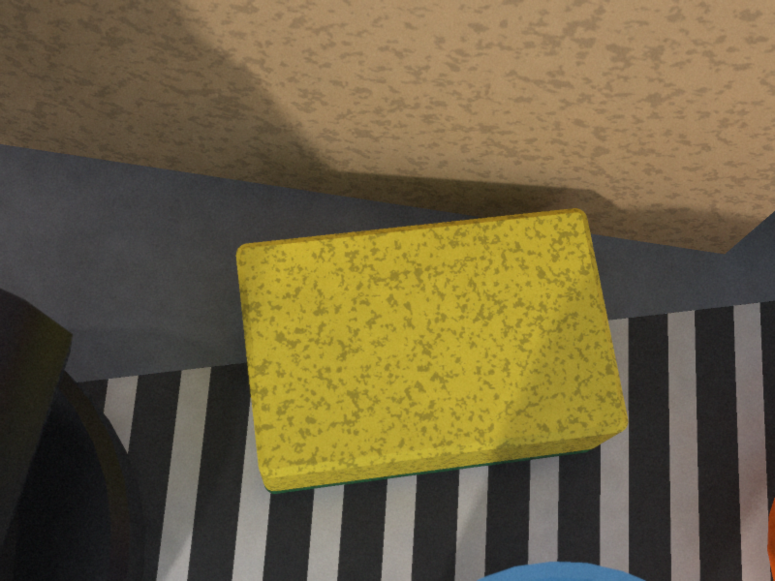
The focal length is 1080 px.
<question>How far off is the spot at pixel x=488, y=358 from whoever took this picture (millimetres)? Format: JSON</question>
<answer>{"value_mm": 283}</answer>
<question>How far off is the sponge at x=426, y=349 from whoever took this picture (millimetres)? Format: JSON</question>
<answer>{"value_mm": 283}</answer>
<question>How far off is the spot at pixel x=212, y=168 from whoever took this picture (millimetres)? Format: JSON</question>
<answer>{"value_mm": 329}</answer>
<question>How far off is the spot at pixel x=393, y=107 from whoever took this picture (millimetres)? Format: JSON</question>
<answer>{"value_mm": 275}</answer>
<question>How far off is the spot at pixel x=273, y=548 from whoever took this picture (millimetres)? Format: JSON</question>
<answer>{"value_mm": 305}</answer>
